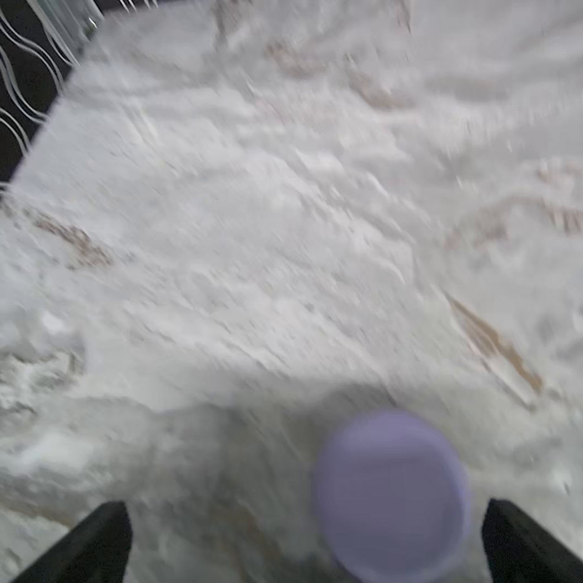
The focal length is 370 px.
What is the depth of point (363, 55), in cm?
25.0
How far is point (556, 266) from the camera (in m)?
0.161
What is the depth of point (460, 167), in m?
0.194
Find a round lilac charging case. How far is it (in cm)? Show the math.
Pixel: (393, 499)
Endpoints: (312, 503), (470, 499)
Apparent size = √((470 − 312)² + (503 − 499)²) = 158 px
True size ≈ 5.0 cm
Depth = focal length × true size ÷ apparent size = 370 × 5.0 ÷ 158 = 11.7 cm
